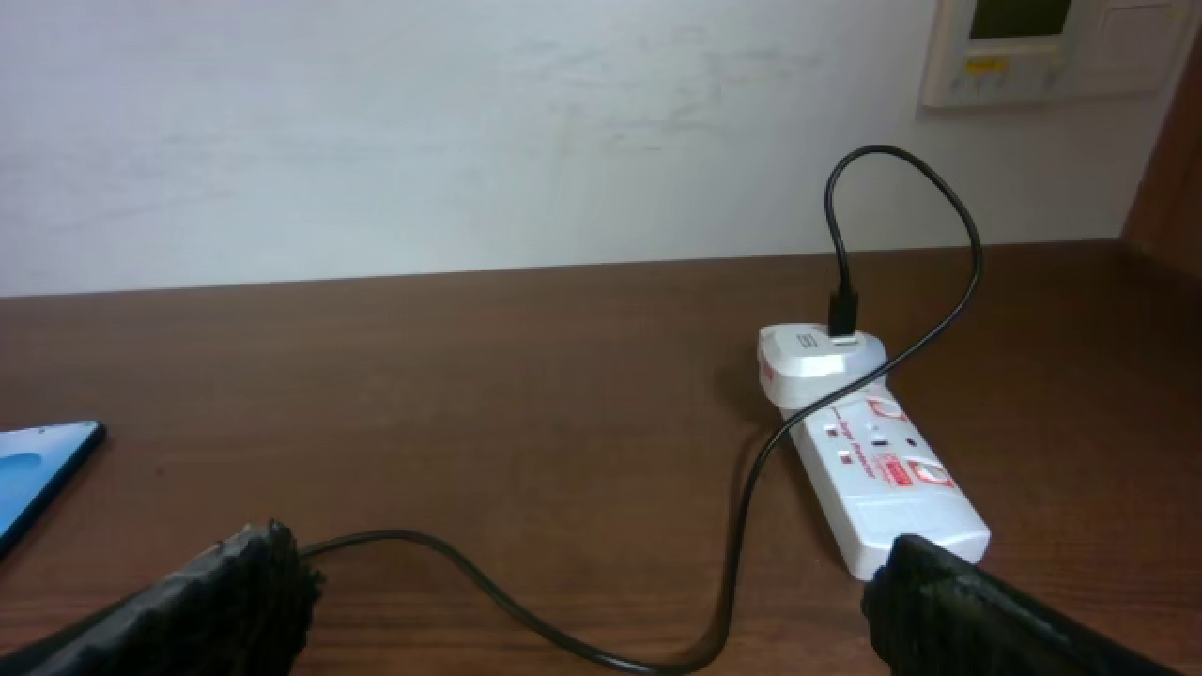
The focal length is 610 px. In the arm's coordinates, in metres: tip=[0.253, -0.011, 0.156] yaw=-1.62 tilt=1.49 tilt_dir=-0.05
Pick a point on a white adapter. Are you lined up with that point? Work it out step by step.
White adapter: at (887, 489)
Spot straight below the gripper: below the picture
Gap right in the picture ≈ 0.135 m
Gap up in the picture ≈ 0.160 m
Picture right, in the arm's axes = (cos(yaw), sin(yaw)) = (cos(-1.62), sin(-1.62)) = (-0.049, -0.999)
Picture up, in the arm's axes = (-sin(yaw), cos(yaw)) = (0.999, -0.049)
Move = gap right × picture right + gap up × picture up = 0.135 × (-0.049, -0.999) + 0.160 × (0.999, -0.049) = (0.153, -0.143) m
Target = tip + move = (0.253, -0.011) + (0.153, -0.143) = (0.406, -0.154) m
Length of the move = √(0.153² + (-0.143)²) = 0.209 m
Lined up (within 0.02 m)? 0.209 ≥ 0.02, so no
